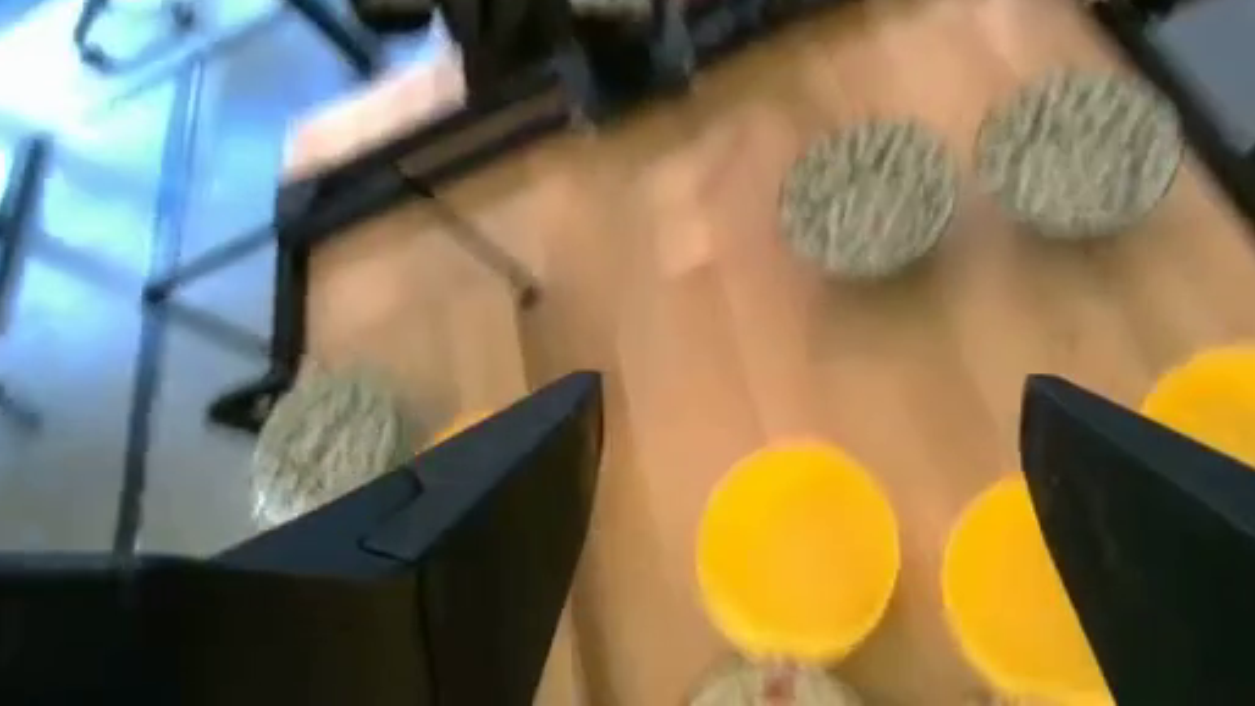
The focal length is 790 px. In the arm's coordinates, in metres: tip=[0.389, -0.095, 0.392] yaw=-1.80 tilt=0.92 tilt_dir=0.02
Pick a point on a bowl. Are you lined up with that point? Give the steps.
Bowl: at (794, 538)
Where the gripper would land if lowered vertically: (974, 647)
Offset right in the image ≈ -0.101 m
Offset up in the image ≈ 0.067 m
Image right, in the arm's axes = (cos(yaw), sin(yaw)) = (cos(-1.80), sin(-1.80)) = (-0.227, -0.974)
Image up, in the arm's axes = (-sin(yaw), cos(yaw)) = (0.974, -0.227)
Move = offset right * image right + offset up * image up = -0.101 * (-0.227, -0.974) + 0.067 * (0.974, -0.227) = (0.088, 0.083) m
Goal = tip + move = (0.389, -0.095) + (0.088, 0.083) = (0.477, -0.012) m
Length of the move = sqrt(0.088^2 + 0.083^2) = 0.121 m
Lined up (within 0.02 m)? 0.121 >= 0.02, so no
